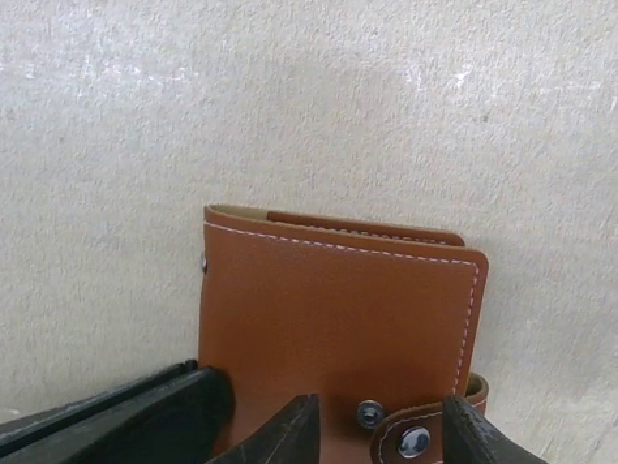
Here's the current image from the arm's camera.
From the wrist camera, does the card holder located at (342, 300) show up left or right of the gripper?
left
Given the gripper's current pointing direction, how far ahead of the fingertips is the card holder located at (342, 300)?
1.0 in
